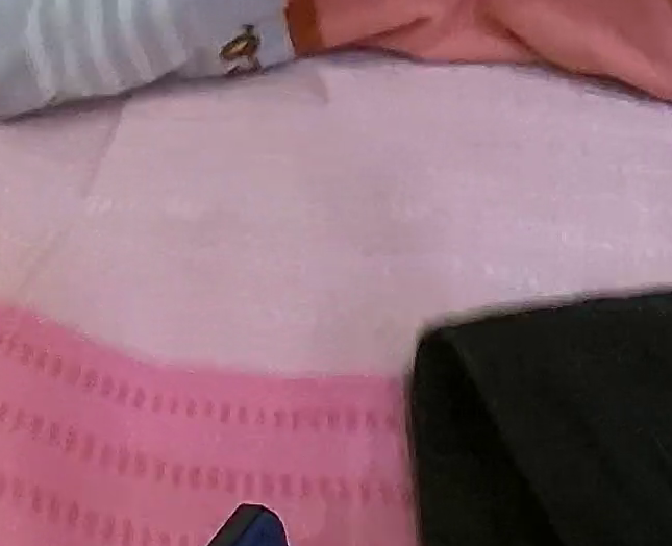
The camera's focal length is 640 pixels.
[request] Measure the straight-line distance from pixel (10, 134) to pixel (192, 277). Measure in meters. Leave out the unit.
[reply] 0.136
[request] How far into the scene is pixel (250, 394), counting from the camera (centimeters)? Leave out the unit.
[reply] 20.2
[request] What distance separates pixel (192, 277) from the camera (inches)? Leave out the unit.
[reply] 9.0
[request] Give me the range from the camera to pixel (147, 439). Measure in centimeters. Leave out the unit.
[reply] 19.2
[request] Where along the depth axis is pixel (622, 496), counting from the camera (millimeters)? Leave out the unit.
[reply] 151
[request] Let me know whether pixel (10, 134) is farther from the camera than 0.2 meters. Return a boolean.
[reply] true
